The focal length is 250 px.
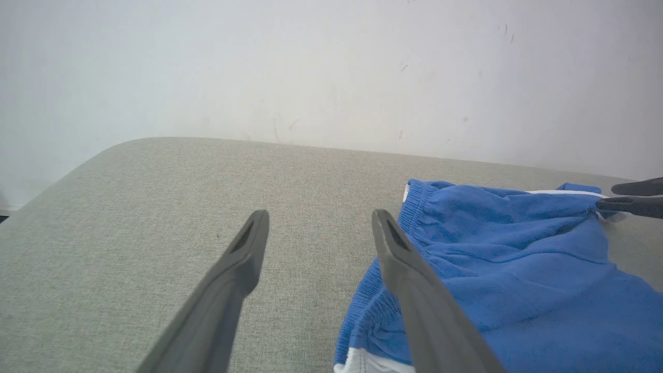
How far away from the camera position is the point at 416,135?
540 mm

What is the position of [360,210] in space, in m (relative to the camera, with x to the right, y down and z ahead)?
(0.034, 0.013, 0.279)

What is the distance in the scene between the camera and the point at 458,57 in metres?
0.449

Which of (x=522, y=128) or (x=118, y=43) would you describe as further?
(x=522, y=128)

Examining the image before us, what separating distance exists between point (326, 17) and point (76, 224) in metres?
0.446

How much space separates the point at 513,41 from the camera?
42.9 cm

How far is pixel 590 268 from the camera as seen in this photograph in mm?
198

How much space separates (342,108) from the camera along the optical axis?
0.508 meters

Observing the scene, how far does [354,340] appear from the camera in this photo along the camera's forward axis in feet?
0.471

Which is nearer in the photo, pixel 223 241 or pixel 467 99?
pixel 223 241

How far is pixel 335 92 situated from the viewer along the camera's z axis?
1.605 feet

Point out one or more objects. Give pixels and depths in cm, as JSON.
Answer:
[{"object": "shorts", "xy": [517, 269], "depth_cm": 19.0}]

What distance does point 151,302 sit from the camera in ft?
0.596

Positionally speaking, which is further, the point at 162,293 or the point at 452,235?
the point at 452,235

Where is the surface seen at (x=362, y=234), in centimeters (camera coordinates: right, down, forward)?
(3.3, 3.5, 24.9)

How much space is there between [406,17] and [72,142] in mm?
751

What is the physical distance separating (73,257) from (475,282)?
0.326 m

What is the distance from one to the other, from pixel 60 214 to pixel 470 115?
65.7 centimetres
